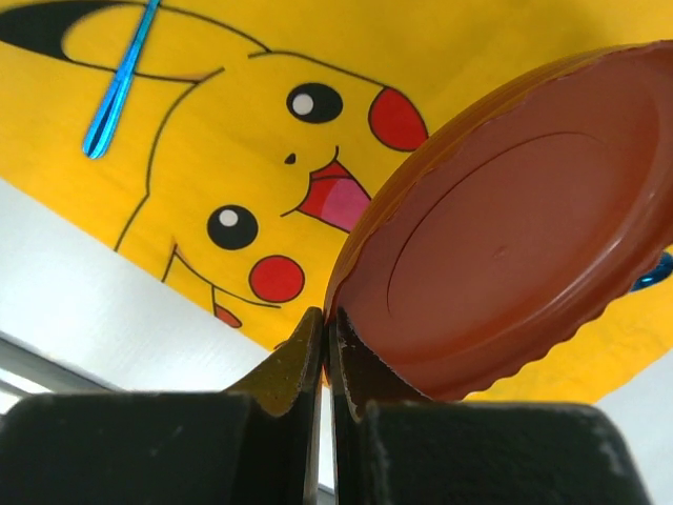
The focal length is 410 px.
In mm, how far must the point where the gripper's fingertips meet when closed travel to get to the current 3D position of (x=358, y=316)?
15

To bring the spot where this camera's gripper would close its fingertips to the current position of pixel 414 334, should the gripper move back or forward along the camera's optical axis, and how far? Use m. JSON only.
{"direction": "forward", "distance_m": 0.032}

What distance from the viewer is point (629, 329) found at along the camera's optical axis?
1.032 feet

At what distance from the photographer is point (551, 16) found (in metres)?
0.207

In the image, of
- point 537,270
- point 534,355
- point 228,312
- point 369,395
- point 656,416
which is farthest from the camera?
point 656,416

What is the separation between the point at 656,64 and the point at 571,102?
0.028 meters

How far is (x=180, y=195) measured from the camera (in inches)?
9.18

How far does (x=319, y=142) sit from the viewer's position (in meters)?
0.226

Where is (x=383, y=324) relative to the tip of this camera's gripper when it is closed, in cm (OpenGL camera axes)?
(2.3, -0.8, -1.9)

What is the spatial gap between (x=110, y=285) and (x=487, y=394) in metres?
0.291

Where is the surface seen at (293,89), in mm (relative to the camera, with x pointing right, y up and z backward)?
(-22, 86, -213)

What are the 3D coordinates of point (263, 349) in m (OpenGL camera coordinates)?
(-0.052, -0.066, -0.292)

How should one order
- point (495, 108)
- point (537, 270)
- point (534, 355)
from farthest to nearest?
point (534, 355)
point (537, 270)
point (495, 108)

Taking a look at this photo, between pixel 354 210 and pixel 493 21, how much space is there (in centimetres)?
12.1

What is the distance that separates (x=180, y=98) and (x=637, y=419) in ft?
1.487

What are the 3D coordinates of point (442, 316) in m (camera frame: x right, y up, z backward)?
(0.046, -0.026, -0.181)

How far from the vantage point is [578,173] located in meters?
0.158

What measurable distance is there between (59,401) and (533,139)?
0.480 ft

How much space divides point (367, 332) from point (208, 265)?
13.1 cm

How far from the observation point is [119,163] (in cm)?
22.2

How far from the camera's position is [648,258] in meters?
0.192

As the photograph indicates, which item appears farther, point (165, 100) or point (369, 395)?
point (165, 100)

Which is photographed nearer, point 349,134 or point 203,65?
point 203,65

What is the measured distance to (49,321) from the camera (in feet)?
0.870

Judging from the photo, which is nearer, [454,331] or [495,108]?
[495,108]

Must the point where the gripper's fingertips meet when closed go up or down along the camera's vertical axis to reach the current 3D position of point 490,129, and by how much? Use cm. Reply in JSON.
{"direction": "up", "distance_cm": 5.9}

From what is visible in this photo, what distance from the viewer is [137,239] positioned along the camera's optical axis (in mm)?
243
